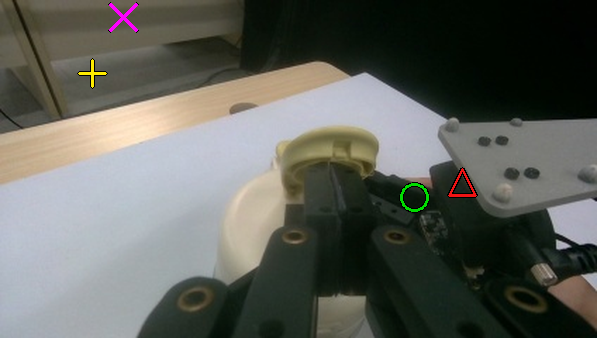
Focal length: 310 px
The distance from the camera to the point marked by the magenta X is one hundred twenty-four centimetres.
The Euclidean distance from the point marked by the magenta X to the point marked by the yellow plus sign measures forty-eight centimetres.
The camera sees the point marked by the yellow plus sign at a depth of one hundred fifty-five centimetres.
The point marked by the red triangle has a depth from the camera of eleven centimetres.
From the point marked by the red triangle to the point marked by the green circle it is six centimetres.
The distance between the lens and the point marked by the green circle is seventeen centimetres.
